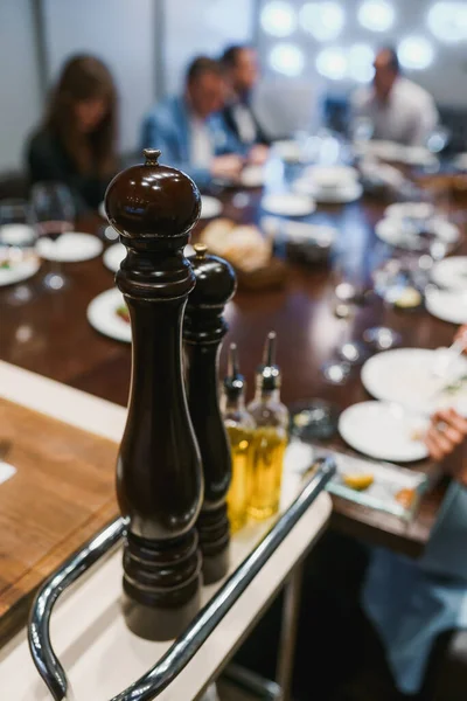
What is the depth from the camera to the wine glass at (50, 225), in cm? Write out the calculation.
Edge pixels: (52, 183), (52, 289)
Actual span parallel to the image plane ≈ 27.3 cm
Apparent span = 289 - 183 = 106 px
Focal length ≈ 650 px
Distance from the camera = focal length * actual span / apparent span = 650 * 27.3 / 106 = 167.4 cm
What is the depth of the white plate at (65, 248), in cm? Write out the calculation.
Edge pixels: (36, 247), (103, 247)
Actual span parallel to the image plane ≈ 19.3 cm
Apparent span = 103 - 36 = 67 px
Distance from the camera = focal length * actual span / apparent span = 650 * 19.3 / 67 = 187.2 cm
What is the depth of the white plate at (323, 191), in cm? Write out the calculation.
Edge pixels: (292, 190), (362, 192)
Actual span parallel to the image plane ≈ 27.6 cm
Apparent span = sqrt((362 - 292)^2 + (192 - 190)^2) = 70 px
Distance from the camera = focal length * actual span / apparent span = 650 * 27.6 / 70 = 256.3 cm
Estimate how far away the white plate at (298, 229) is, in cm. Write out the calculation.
Edge pixels: (261, 227), (336, 239)
Actual span parallel to the image plane ≈ 23.8 cm
Apparent span = sqrt((336 - 261)^2 + (239 - 227)^2) = 76 px
Distance from the camera = focal length * actual span / apparent span = 650 * 23.8 / 76 = 203.6 cm
